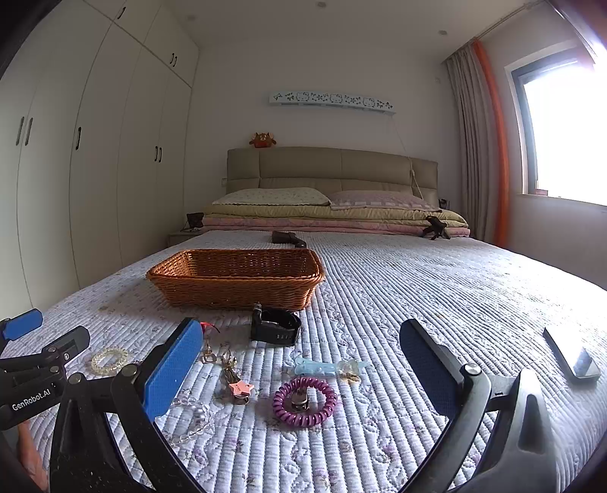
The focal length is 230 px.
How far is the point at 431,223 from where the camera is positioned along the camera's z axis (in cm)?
124.7

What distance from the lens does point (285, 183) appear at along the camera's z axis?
180.3cm

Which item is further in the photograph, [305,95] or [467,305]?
[305,95]

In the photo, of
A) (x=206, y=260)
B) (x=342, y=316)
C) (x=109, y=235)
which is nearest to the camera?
(x=342, y=316)

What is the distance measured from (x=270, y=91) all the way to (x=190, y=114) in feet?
2.709

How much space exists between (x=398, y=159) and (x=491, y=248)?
1176mm

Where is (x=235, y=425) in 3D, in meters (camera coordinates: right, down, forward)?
(-0.055, 0.142, 0.146)

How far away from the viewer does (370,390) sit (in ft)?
0.621

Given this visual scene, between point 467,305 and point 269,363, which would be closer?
point 269,363

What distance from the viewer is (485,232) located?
5.303ft

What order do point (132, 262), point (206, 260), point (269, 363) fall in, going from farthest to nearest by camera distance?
1. point (132, 262)
2. point (206, 260)
3. point (269, 363)

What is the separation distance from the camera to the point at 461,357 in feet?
0.713

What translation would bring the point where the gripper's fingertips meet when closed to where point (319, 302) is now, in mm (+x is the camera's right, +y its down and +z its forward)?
(28, 49, 265)

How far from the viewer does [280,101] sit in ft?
5.794

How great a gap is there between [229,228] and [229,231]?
71 mm

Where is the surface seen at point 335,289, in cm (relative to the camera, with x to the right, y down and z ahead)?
(6.3, 7.3, 44.5)

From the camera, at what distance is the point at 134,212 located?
1302 millimetres

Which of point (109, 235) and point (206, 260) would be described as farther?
point (109, 235)

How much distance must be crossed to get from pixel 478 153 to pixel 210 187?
2.574 metres

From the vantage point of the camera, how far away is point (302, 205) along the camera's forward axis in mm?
1331

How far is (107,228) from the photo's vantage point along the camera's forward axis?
3.403 ft

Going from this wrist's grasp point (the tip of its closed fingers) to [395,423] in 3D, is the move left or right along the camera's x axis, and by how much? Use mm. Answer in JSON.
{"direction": "right", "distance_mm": 77}

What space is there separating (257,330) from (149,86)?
77.00 inches

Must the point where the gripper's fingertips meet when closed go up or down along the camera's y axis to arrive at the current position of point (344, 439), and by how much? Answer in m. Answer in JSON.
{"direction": "down", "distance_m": 0.109}

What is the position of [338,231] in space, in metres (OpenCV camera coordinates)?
(0.203, -0.115, 1.300)

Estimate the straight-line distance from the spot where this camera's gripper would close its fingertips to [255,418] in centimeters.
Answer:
11.5

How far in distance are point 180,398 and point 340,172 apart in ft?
6.187
